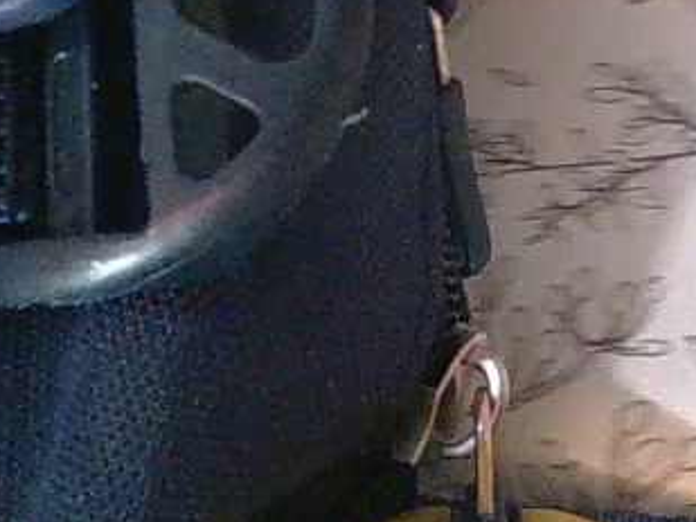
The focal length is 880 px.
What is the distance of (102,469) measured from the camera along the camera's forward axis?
0.064 metres

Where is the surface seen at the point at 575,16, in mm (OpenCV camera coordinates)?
(32, -35, 121)

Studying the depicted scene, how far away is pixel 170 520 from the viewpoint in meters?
0.065

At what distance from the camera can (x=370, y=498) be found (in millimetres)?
87

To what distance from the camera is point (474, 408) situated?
0.098 m

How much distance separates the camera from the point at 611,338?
0.394 feet

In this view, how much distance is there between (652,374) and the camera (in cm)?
11.8

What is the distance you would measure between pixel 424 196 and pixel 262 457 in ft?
0.086

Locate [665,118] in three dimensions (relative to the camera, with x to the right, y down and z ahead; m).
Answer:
(0.044, -0.020, 0.116)

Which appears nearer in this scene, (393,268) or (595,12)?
(393,268)

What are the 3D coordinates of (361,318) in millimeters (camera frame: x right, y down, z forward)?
(1, 5, 74)

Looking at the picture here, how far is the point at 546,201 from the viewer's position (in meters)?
0.124

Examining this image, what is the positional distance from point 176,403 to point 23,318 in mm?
13

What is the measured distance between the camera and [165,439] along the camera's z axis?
2.54 inches

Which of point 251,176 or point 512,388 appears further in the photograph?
point 512,388

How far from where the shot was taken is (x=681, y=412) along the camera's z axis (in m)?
0.116

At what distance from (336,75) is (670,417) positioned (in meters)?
0.081

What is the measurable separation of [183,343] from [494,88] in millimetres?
78

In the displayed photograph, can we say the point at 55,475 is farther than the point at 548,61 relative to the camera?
No

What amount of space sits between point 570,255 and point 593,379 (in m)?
0.018

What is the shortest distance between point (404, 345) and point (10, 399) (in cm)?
3.2
